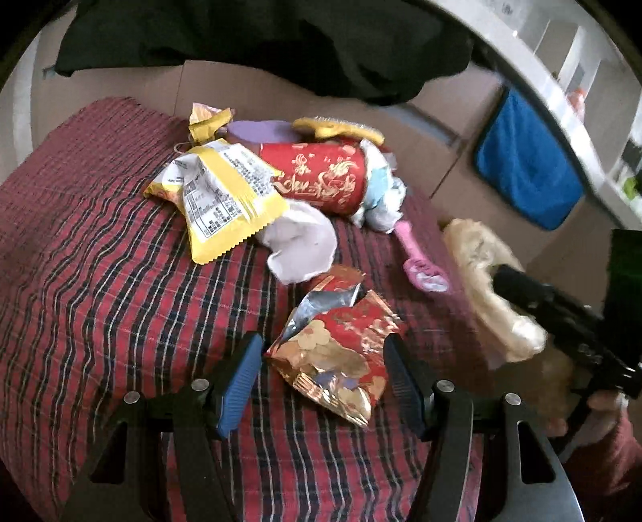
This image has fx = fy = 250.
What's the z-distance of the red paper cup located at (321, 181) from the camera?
177 millimeters
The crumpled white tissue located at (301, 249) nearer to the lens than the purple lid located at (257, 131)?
yes
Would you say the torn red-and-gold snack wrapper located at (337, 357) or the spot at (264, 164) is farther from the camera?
the spot at (264, 164)
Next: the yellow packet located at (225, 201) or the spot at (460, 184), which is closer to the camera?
the yellow packet located at (225, 201)
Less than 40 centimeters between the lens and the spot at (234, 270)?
yes
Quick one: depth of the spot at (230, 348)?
116 millimeters
